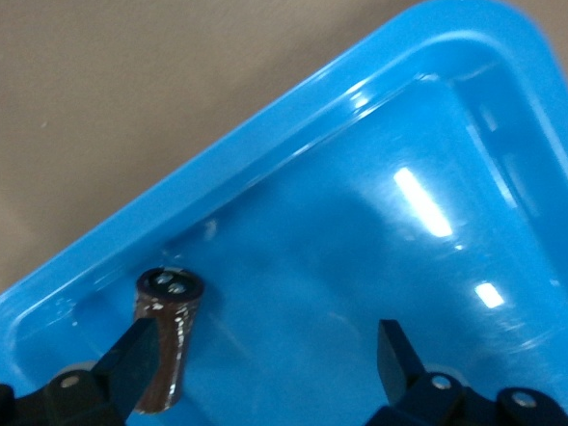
> What is the lateral distance, with direction, from the gripper tips to the dark brown capacitor at (169, 333) (cm)? Answer in a sentence.
Taken left-right from the claw, the dark brown capacitor at (169, 333) is located 4.3 centimeters left.
